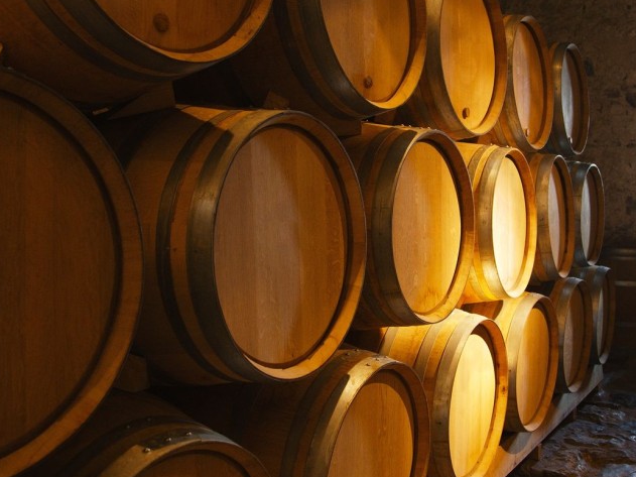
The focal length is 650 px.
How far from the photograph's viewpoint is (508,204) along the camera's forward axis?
2.85 m

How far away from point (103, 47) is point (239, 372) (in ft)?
2.37

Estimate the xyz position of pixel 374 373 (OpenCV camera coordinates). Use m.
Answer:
(0.16, 0.38, 1.82)

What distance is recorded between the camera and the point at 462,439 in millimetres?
2487

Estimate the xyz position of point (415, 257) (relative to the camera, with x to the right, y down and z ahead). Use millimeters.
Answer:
(321, 62, 2122)

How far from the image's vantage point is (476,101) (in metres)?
2.68

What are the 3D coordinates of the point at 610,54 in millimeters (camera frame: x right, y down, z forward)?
(2752, -1727, 5971)

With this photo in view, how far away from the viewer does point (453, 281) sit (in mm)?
2346

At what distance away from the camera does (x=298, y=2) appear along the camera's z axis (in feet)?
5.40

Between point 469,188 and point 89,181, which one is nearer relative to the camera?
point 89,181

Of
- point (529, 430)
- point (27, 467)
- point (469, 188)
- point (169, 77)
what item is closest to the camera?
point (27, 467)

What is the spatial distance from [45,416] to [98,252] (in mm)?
283

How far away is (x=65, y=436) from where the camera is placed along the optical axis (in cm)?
109

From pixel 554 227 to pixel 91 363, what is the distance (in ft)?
9.21

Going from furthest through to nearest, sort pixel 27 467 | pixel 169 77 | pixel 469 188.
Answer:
pixel 469 188 > pixel 169 77 > pixel 27 467

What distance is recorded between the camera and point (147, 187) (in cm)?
141

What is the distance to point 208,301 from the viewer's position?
4.40ft

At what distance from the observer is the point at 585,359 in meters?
3.94

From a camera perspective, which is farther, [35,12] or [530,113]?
[530,113]

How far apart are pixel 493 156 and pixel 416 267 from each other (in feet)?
2.77

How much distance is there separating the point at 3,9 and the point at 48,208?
1.12 feet

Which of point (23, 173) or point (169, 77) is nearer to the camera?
point (23, 173)

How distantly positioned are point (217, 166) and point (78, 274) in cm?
37
